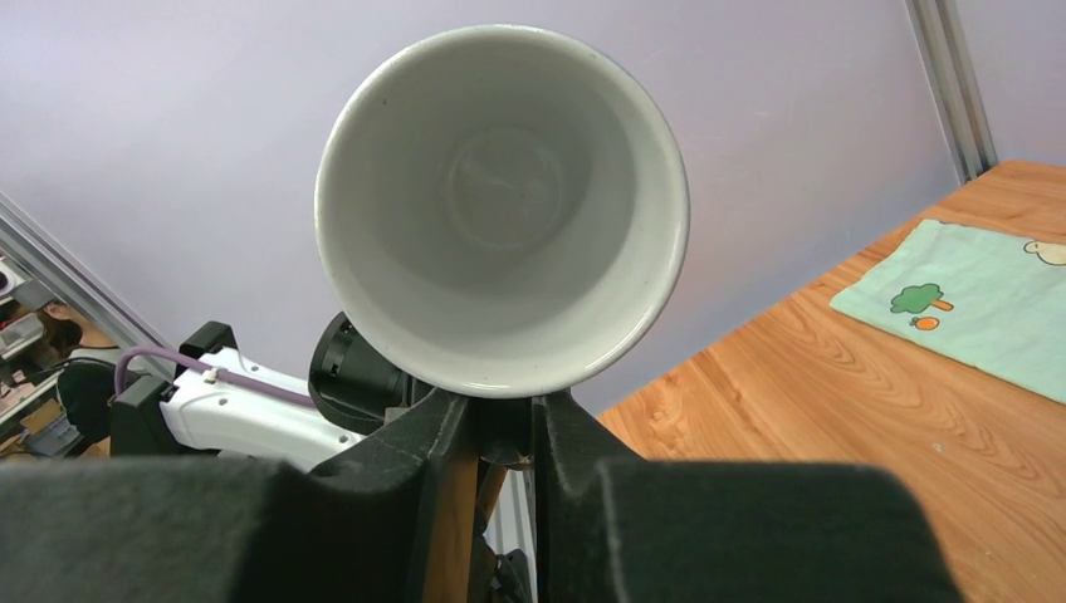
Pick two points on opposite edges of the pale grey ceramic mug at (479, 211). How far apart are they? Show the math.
Actual span ≈ 7.0 cm
Endpoints: (316, 211), (688, 211)
Span in the image = 688 - 316 = 372 px
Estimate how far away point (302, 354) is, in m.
0.723
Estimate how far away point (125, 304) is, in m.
0.677
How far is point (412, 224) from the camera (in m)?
0.128
